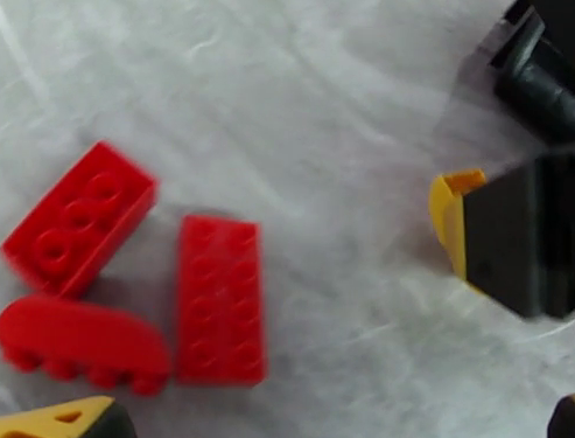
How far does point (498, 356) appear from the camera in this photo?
0.746ft

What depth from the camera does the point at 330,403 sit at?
0.193 metres

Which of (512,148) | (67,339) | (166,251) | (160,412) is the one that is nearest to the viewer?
(67,339)

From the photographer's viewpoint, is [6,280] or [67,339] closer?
[67,339]

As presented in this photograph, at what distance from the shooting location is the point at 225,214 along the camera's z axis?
0.218 meters

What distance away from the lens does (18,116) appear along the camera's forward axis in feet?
0.671

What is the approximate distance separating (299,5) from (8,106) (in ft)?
0.645

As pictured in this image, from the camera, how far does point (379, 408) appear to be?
197mm

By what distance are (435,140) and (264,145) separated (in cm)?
11.0

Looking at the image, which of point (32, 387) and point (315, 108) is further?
point (315, 108)

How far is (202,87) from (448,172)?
14.8 centimetres

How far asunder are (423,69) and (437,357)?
0.195 m

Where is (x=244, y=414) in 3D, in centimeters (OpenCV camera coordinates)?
(-1.8, 7.6, 18.0)

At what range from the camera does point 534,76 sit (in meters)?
0.289

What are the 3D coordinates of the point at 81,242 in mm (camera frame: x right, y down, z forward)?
(-78, 9, 171)

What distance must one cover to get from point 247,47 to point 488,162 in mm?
165

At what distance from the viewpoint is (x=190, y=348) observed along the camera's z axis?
163 mm

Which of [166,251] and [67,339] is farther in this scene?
[166,251]

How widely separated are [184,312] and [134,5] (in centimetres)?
18.9

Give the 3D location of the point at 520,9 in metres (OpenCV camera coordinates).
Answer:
(0.205, -0.186, 0.372)

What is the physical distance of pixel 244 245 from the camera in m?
0.189

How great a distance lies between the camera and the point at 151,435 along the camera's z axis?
0.165m

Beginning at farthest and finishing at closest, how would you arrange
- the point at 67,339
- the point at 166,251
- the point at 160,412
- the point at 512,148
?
the point at 512,148
the point at 166,251
the point at 160,412
the point at 67,339
